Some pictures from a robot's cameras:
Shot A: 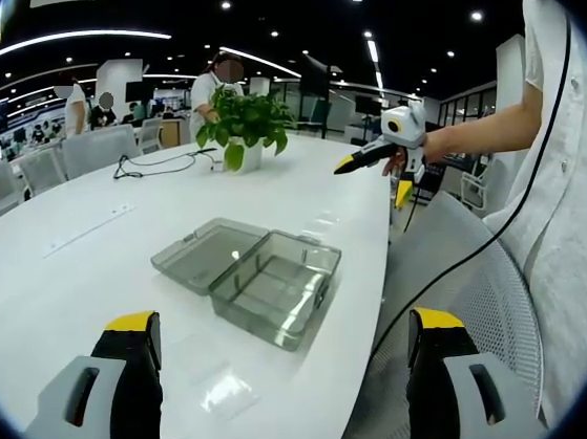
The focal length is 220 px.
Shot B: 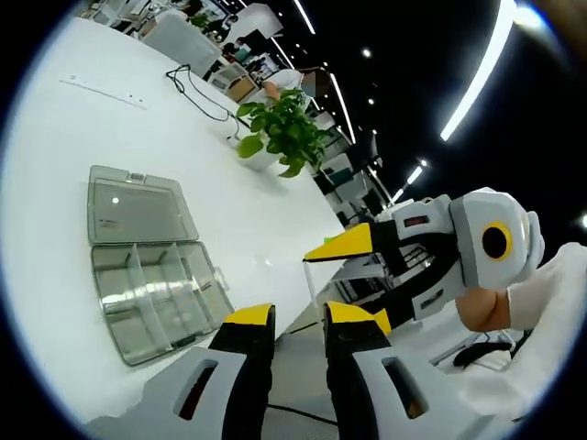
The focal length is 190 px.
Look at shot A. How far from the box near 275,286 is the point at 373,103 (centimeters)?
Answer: 529.9
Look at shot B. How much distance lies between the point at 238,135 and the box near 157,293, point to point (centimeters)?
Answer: 73.0
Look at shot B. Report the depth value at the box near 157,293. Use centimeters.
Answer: 17.5
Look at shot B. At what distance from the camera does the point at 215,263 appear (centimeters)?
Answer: 29.3
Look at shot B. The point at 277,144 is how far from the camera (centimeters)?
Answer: 59.3
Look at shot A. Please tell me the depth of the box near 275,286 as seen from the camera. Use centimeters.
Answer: 29.9
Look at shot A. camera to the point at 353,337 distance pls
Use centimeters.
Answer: 23.1
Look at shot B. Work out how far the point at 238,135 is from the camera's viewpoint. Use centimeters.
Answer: 74.5
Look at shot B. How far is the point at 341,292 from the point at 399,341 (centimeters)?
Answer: 127.3
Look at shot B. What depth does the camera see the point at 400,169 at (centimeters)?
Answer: 471.4
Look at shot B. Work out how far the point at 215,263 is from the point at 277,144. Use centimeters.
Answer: 44.1
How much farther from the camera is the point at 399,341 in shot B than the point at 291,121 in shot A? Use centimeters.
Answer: 100.7
